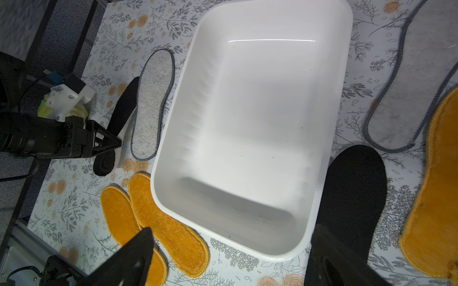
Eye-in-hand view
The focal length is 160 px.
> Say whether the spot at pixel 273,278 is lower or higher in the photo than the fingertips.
lower
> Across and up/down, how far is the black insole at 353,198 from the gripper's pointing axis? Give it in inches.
right 7 in, down 3 in
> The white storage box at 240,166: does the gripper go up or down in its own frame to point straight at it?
down
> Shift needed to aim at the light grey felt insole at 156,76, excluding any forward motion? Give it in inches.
left 8 in, up 2 in
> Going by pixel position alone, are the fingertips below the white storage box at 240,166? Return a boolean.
true
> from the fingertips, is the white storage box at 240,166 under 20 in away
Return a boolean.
true
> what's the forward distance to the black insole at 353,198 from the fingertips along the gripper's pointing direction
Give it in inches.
4 in
